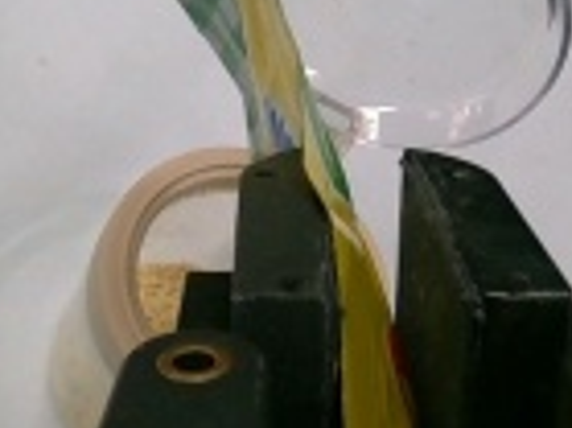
1. What depth does the camera see the small beige round cup at 146,273 at?
[A] 53.1 cm [B] 15.8 cm [C] 35.5 cm [D] 23.7 cm
[D]
2. Calculate the distance from pixel 294,18 to the small beige round cup at 146,273.
[A] 2.4 cm [B] 1.3 cm [C] 7.7 cm [D] 4.3 cm
[C]
3. Is pixel 541,39 further away from the camera than pixel 72,146?
[A] No [B] Yes
[A]
4. Report the depth value at pixel 528,335.
[A] 15.9 cm [B] 8.0 cm
[B]
5. Pixel 475,224 is how far from the camera?
[A] 2.6 cm [B] 9.2 cm [C] 4.9 cm [D] 1.4 cm
[B]
6. Is pixel 294,18 nearer to the camera than pixel 72,67, or the other way round?
[A] pixel 72,67 [B] pixel 294,18
[B]
